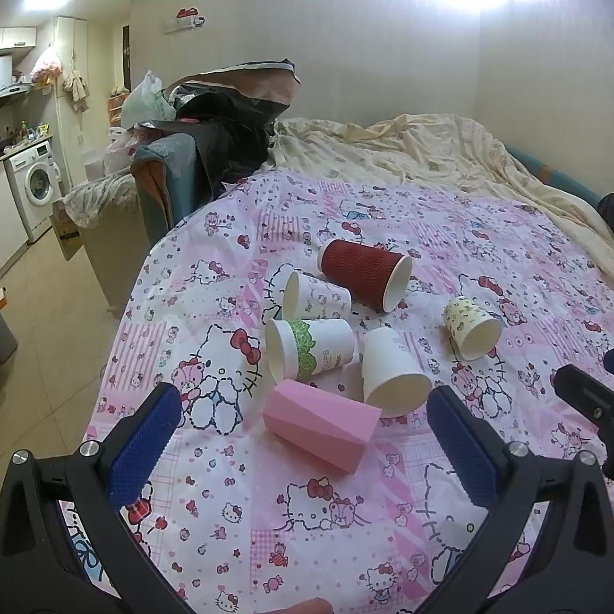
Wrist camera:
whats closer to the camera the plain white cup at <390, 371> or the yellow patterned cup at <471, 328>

the plain white cup

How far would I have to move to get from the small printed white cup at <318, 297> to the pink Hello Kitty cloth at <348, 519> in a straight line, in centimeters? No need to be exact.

24 cm

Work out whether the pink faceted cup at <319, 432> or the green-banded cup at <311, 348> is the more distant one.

the green-banded cup

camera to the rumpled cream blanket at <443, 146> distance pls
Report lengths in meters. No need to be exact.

1.20 m

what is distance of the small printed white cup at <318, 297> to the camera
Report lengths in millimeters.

336 mm

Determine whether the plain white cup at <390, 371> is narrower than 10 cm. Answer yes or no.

yes

